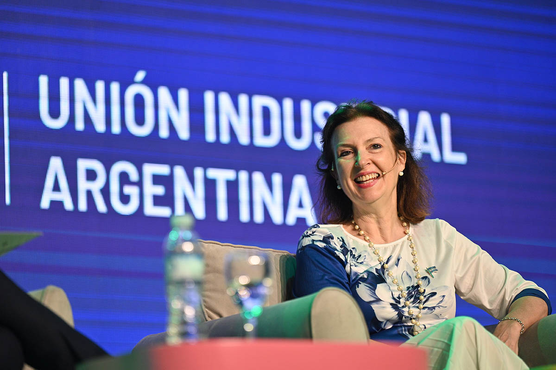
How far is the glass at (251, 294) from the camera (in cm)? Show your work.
Opposite edges: (247, 251), (247, 337)
Real span ≈ 14.3 cm
Span in the image = 337 − 251 = 86 px
Focal length ≈ 2540 px
Distance from the camera = focal length × real span / span in the image = 2540 × 14.3 / 86 = 422.3 cm
